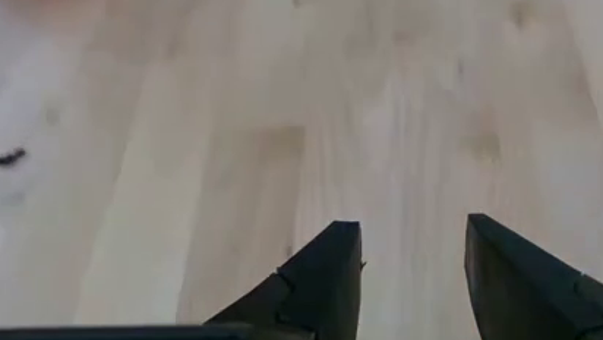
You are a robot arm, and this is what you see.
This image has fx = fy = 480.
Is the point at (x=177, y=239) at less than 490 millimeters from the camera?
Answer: yes
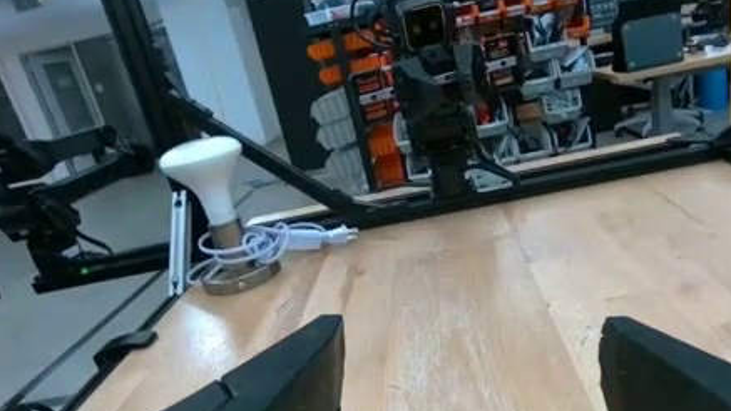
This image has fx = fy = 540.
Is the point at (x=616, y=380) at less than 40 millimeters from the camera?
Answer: no
